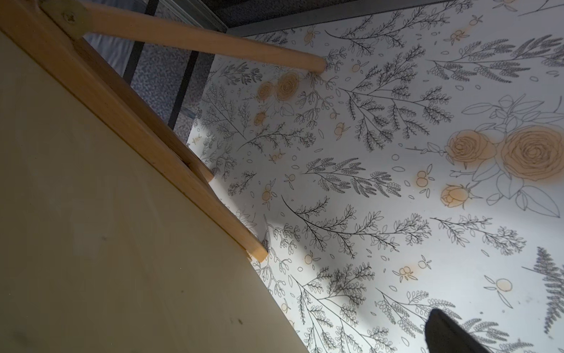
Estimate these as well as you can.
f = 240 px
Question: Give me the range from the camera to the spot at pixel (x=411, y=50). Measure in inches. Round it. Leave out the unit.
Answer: 9

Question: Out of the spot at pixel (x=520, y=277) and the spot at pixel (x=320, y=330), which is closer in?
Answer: spot at pixel (x=520, y=277)

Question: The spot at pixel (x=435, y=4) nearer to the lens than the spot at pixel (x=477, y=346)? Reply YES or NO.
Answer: NO

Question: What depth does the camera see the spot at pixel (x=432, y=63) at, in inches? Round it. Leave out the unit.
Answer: 9

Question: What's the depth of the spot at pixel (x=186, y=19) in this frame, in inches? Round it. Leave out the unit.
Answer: 18

